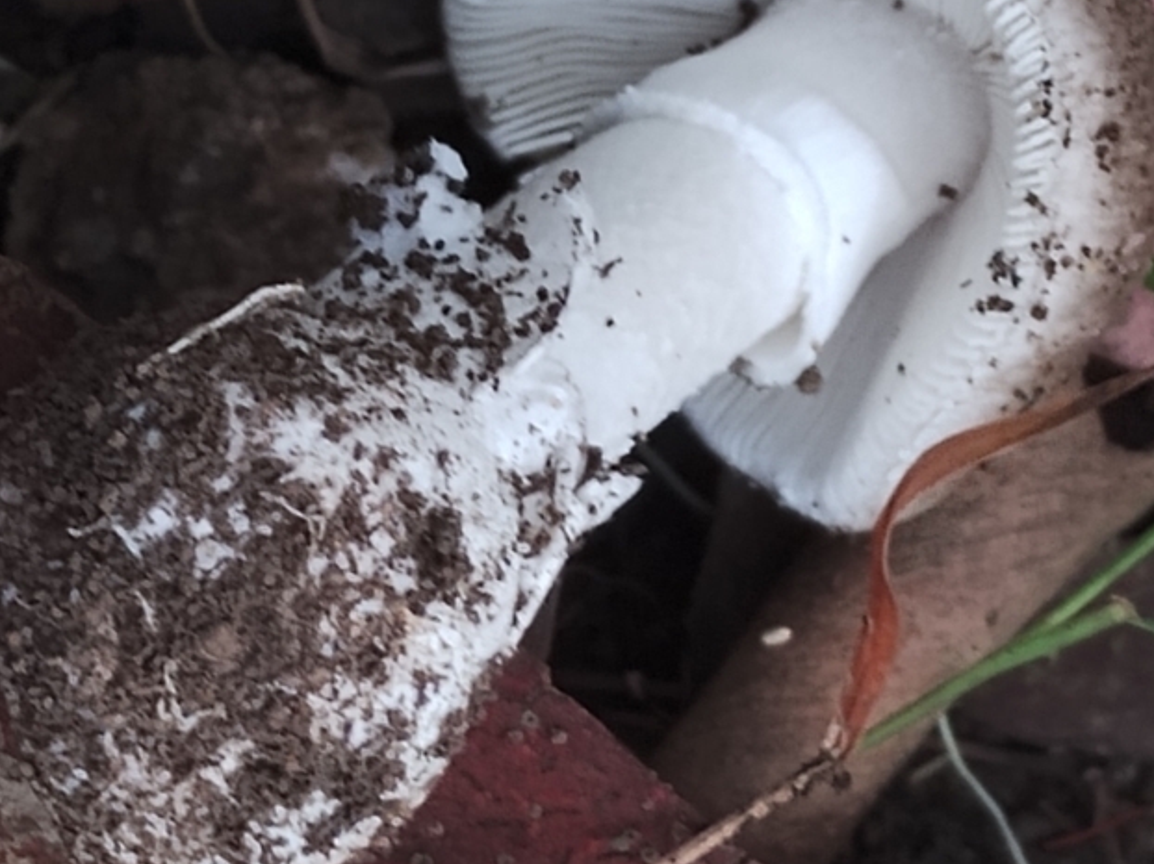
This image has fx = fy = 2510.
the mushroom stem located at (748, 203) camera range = 18.3 cm
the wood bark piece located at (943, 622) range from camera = 20.7 cm
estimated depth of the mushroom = 18.0 cm
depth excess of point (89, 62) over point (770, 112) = 3.3 cm
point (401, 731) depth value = 16.5 cm
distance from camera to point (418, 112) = 22.4 cm
